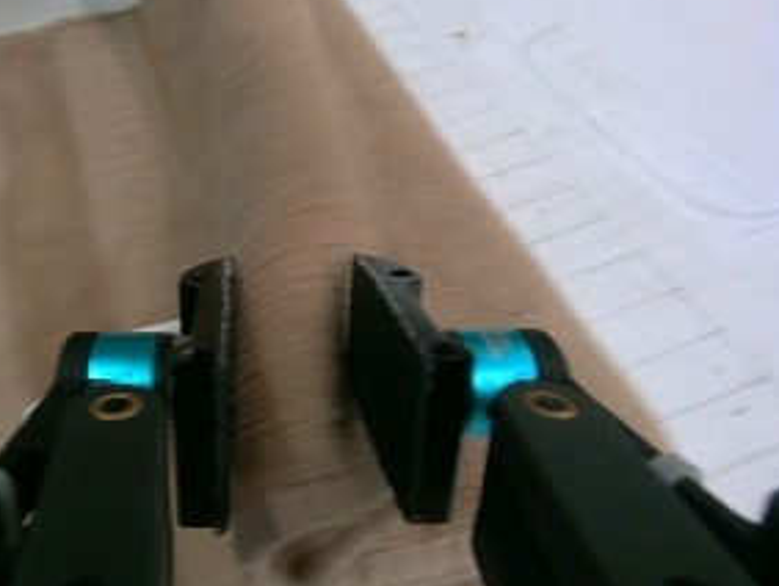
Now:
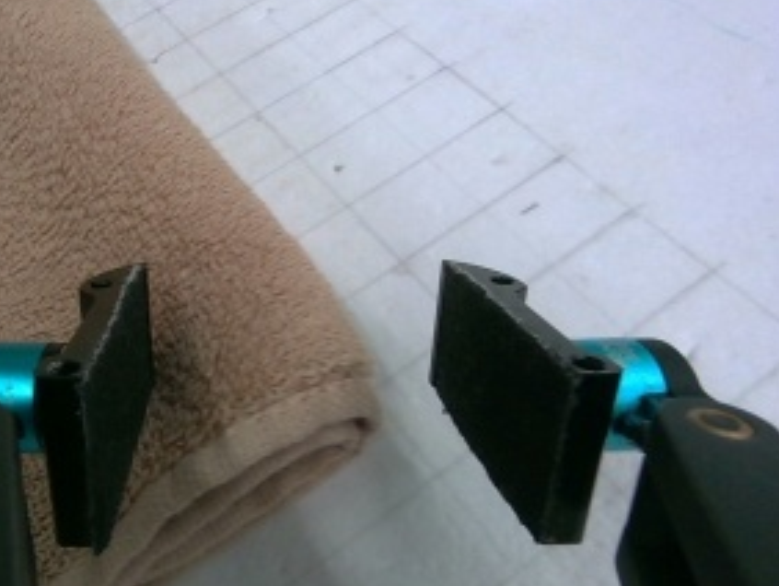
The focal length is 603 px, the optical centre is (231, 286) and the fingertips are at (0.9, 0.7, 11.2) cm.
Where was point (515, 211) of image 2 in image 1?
[726, 411]
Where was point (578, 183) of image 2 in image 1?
[778, 399]
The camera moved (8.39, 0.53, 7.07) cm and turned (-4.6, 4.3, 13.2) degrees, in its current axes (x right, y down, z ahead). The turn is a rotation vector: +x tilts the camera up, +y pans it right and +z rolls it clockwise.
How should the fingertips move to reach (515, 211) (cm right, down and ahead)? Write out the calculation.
In image 1: (726, 411)
Lens distortion: small
Corrected for the turn = (726, 411) rotated by (4.6, -4.3, -13.2) degrees = (661, 253)
Parallax in x = 661 - 515 = 146 px
Pixels from centre = 661 - 231 = 430 px
Depth = (focal length * move right - pixels from centre * move ahead) / parallax = (603 * 8.39 - 430 * 7.07) / 146 = (5059.17 - 3040.1) / 146 = 2019.07 / 146 = 13.8 cm
Right of the camera = (x - centre x) * depth / focal length = (515 - 231) * 13.8 / 603 = 6.5 cm
Down from the camera = (y - centre y) * depth / focal length = (211 - 286) * 13.8 / 603 = -1.7 cm
From the fingertips = (right, down, depth) - fingertips = (6.5, -1.7, 13.8) - (0.9, 0.7, 11.2) = (5.6, -2.4, 2.6) cm
Would closing now pinch that exact spot? no
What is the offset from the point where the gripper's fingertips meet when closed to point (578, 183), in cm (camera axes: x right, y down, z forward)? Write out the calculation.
In image 1: (778, 399)
Lens distortion: small
Corrected for the turn = (778, 399) rotated by (4.6, -4.3, -13.2) degrees = (704, 231)
Parallax in x = 704 - 578 = 126 px
Pixels from centre = 704 - 231 = 473 px
Depth = (focal length * move right - pixels from centre * move ahead) / parallax = (603 * 8.39 - 473 * 7.07) / 126 = (5059.17 - 3344.11) / 126 = 1715.06 / 126 = 13.6 cm
Right of the camera = (x - centre x) * depth / focal length = (578 - 231) * 13.6 / 603 = 7.8 cm
Down from the camera = (y - centre y) * depth / focal length = (183 - 286) * 13.6 / 603 = -2.3 cm
From the fingertips = (right, down, depth) - fingertips = (7.8, -2.3, 13.6) - (0.9, 0.7, 11.2) = (6.9, -3.0, 2.4) cm
Would closing now pinch that exact spot? no
